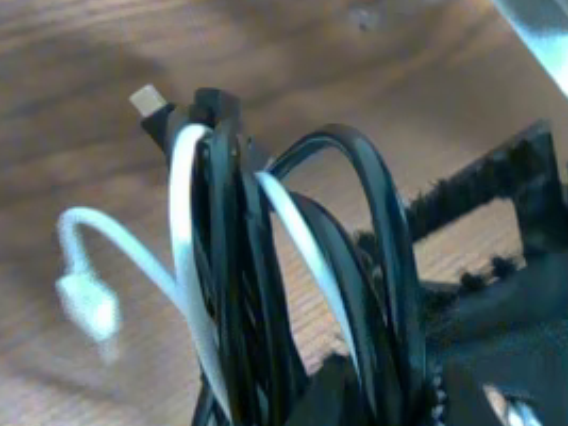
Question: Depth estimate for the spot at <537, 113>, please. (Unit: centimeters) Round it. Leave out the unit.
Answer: 40

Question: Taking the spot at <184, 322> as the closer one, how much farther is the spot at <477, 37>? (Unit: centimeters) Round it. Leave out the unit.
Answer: 12

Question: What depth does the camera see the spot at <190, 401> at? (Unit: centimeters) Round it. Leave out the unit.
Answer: 28

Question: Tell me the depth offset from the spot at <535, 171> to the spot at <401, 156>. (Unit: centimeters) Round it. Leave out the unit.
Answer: 17

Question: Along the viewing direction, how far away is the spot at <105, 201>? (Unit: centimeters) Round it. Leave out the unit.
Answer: 29

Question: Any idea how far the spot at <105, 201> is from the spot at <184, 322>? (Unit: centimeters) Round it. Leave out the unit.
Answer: 6

